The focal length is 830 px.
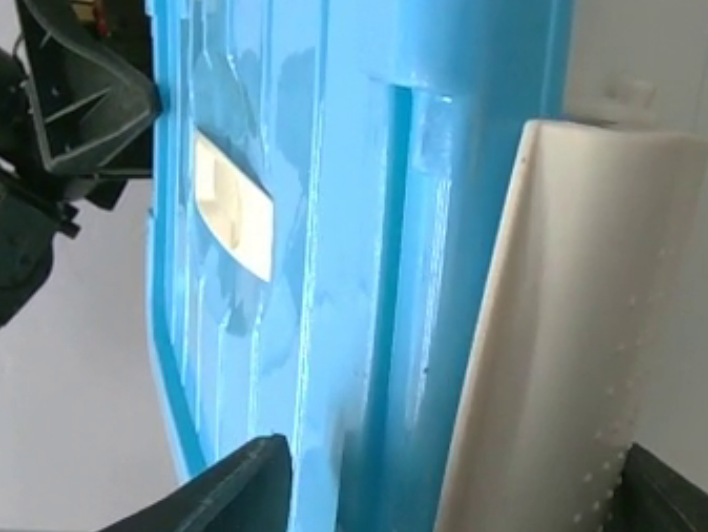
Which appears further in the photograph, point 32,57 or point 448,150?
point 32,57

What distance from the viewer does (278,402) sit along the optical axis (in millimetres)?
174

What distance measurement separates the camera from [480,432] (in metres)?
0.105

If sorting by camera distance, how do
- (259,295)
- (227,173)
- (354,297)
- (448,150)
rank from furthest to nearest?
(227,173) → (259,295) → (354,297) → (448,150)

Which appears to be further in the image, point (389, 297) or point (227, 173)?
point (227, 173)

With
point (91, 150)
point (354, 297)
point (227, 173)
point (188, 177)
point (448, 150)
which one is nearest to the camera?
point (448, 150)

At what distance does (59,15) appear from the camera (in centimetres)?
43.5

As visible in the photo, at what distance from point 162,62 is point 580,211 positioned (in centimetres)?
30.5

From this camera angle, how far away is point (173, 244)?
1.176 ft

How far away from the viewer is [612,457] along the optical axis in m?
0.111

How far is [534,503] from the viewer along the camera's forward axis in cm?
10.8

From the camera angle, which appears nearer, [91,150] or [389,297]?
[389,297]

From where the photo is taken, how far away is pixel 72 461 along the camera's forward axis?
3.049 feet

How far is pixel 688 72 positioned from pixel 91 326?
0.833 meters

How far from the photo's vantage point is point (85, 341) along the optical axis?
0.890m

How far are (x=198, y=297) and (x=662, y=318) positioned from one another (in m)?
0.207

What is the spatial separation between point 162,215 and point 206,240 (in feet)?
0.412

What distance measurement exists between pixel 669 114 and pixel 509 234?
43mm

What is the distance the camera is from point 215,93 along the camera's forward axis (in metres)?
0.248

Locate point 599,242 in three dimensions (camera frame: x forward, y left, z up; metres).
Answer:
(0.097, -0.030, 0.003)

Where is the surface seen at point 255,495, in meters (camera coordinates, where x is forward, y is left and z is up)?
(0.124, 0.015, -0.034)

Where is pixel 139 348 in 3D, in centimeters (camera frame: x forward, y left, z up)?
(91.1, 22.7, -9.0)
